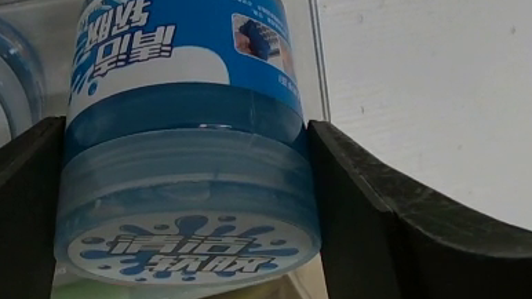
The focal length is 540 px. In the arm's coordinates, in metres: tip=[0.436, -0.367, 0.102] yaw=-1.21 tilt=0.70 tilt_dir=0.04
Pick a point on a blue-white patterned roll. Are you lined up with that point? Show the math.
Blue-white patterned roll: at (182, 134)
Going straight down, the gripper lands at: (192, 131)
Gap right in the image ≈ -0.010 m
Gap up in the image ≈ 0.011 m
Image right, in the arm's axes = (cos(yaw), sin(yaw)) = (cos(-1.21), sin(-1.21)) = (0.353, -0.936)
Image up, in the arm's axes = (-sin(yaw), cos(yaw)) = (0.936, 0.353)
Move = gap right · image right + gap up · image up = -0.010 · (0.353, -0.936) + 0.011 · (0.936, 0.353) = (0.007, 0.013) m
Target = tip + move = (0.436, -0.367) + (0.007, 0.013) = (0.443, -0.354) m
Distance to move = √(0.007² + 0.013²) = 0.015 m
Lined up (within 0.02 m)? 0.015 < 0.02, so yes
